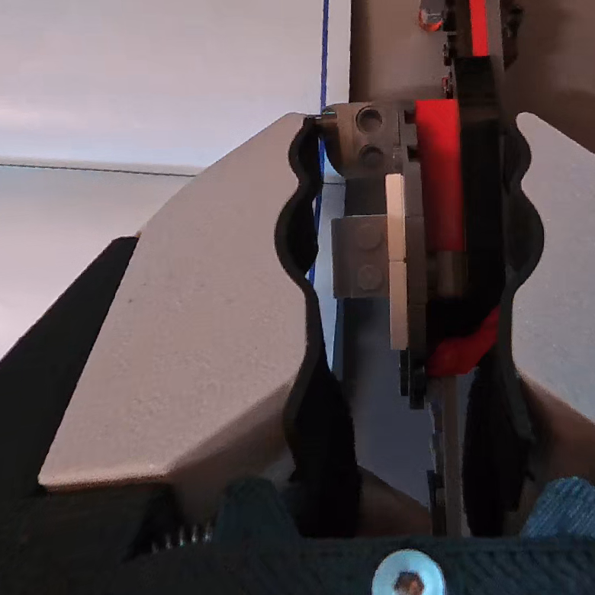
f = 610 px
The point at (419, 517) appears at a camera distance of 16.2 centimetres.
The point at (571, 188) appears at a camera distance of 9.3 centimetres.
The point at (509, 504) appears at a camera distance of 14.7 centimetres.
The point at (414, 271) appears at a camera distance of 11.8 centimetres.
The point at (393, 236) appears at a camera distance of 11.8 centimetres.
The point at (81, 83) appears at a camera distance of 15.9 centimetres.
